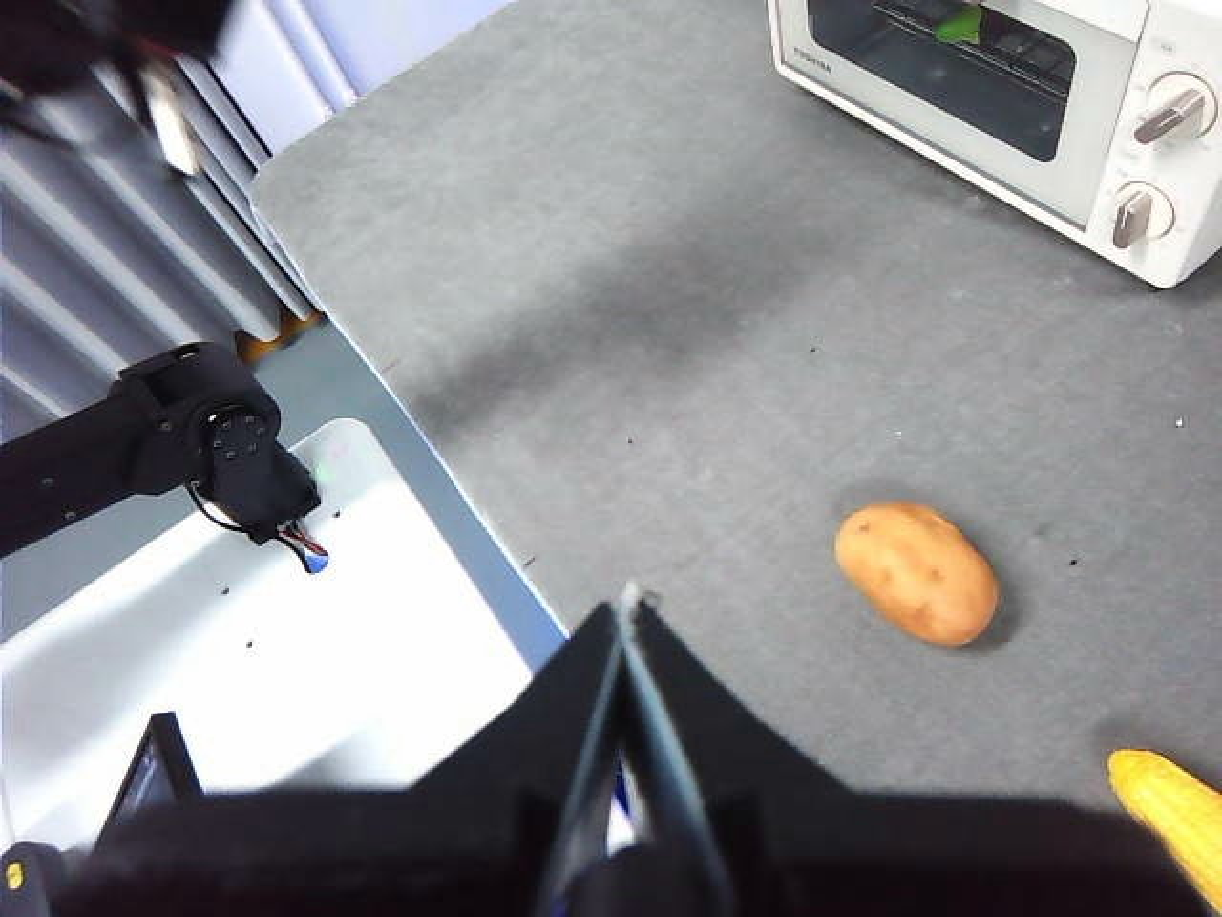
On the screen, which way vertically is the potato from the corn? Up or down?
[1] down
[2] up
Answer:
2
Estimate the width of the potato: is it below 0.03 m?
[1] Yes
[2] No
Answer:
2
Which way, left or right, should the corn be dragged across the image to reach the potato?
[1] right
[2] left
Answer:
2
